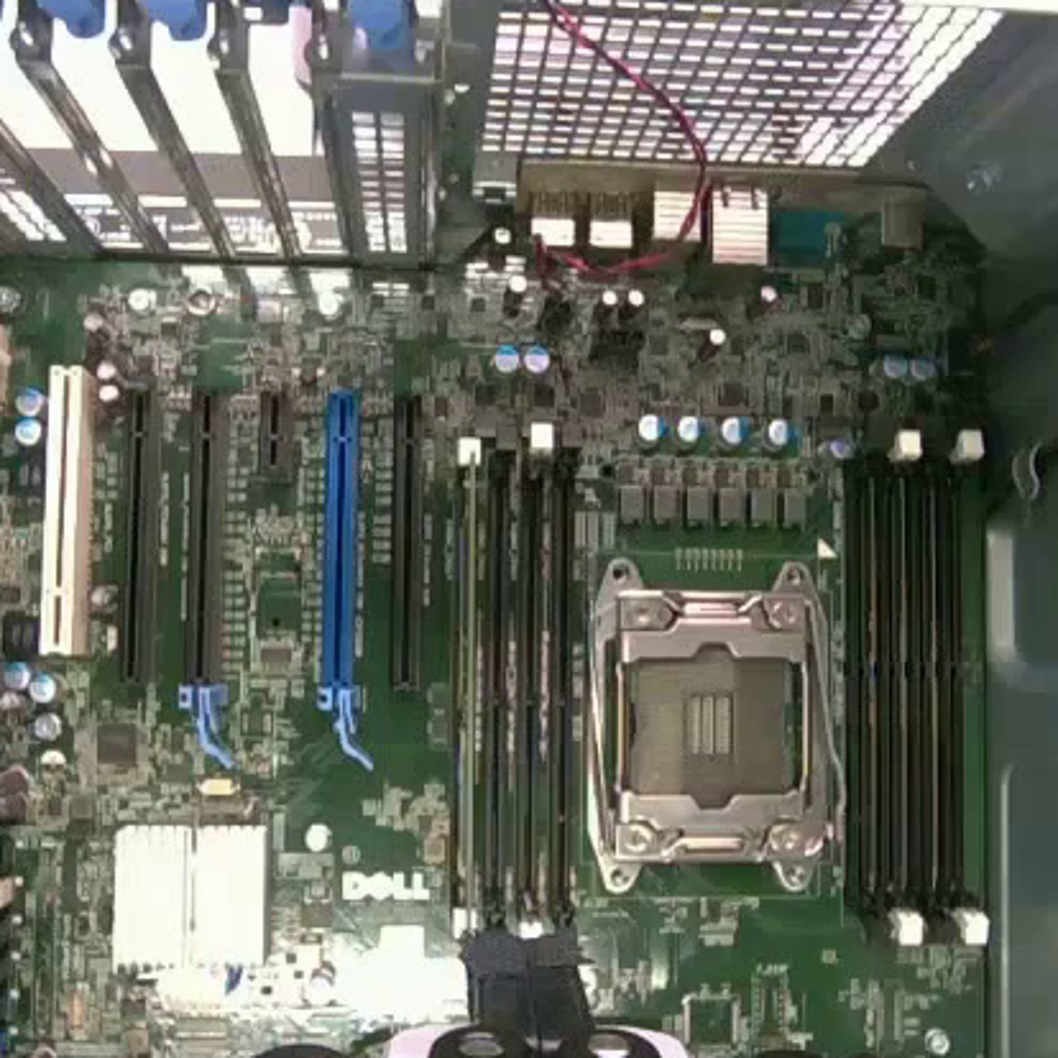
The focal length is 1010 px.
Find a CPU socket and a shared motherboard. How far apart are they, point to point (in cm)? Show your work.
CPU socket: at (711, 760), depth ≈ 31.6 cm
Shared motherboard: at (428, 612), depth ≈ 31.6 cm
Gap in the image plane ≈ 10.0 cm
Depth gap = 31.6 − 31.6 = 0.0 cm
Straight-line distance = √(gap in the image plane² + depth gap²) = √(10.0² + 0.0²) = 10.0 cm
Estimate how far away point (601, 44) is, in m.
0.233
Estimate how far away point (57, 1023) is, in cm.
30.4
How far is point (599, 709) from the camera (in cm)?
31.5
